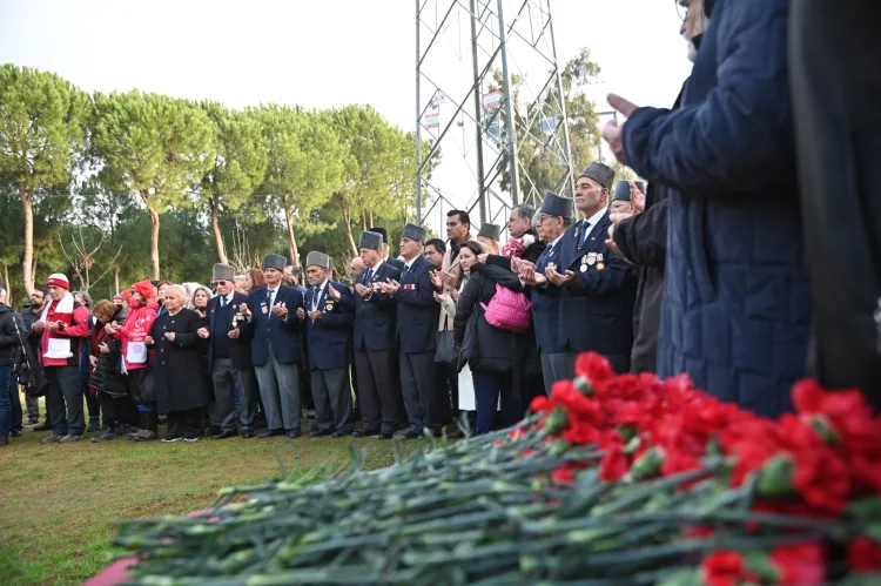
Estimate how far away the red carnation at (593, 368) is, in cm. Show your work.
Edge pixels: (575, 373), (615, 373)
Real span ≈ 7.4 cm
Span in the image = 615 - 575 = 40 px
Focal length ≈ 740 px
Distance from the camera = focal length · real span / span in the image = 740 · 7.4 / 40 = 136.9 cm
